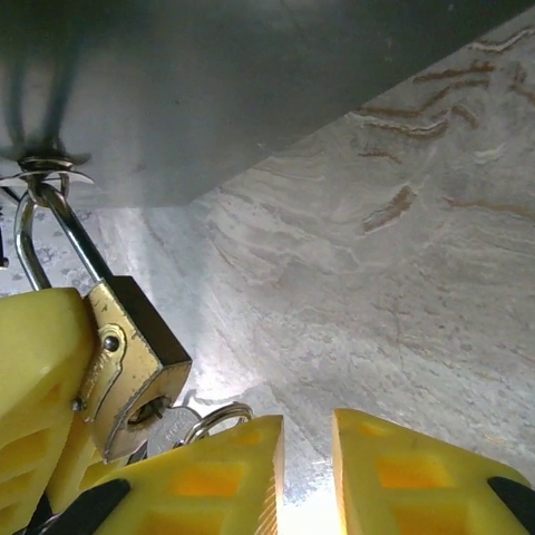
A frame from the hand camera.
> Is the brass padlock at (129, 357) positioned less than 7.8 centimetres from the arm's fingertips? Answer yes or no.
Yes.
